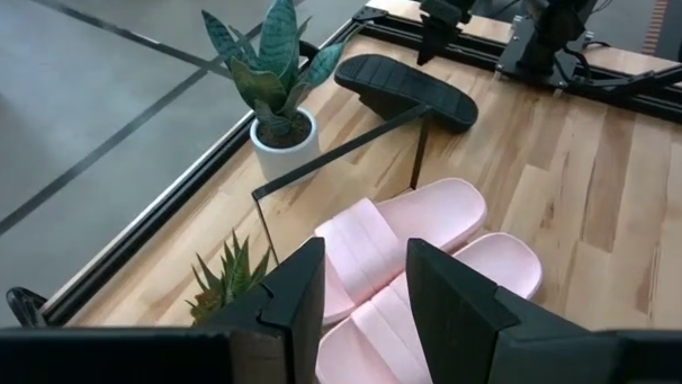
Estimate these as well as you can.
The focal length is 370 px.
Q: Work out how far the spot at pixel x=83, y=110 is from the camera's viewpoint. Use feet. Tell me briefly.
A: About 6.8 feet.
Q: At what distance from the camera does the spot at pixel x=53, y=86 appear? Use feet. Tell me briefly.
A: It's 7.3 feet away.
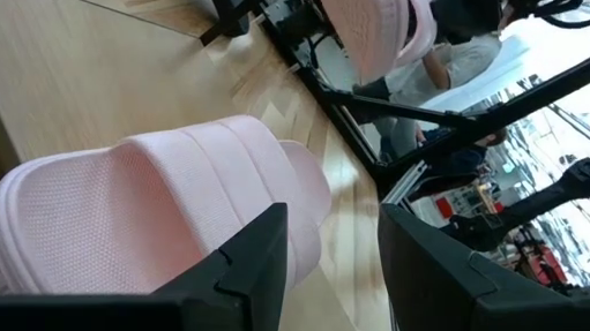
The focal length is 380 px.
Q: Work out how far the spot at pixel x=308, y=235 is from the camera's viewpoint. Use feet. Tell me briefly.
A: About 0.7 feet.
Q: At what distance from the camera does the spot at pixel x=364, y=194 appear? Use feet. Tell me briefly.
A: It's 2.4 feet away.
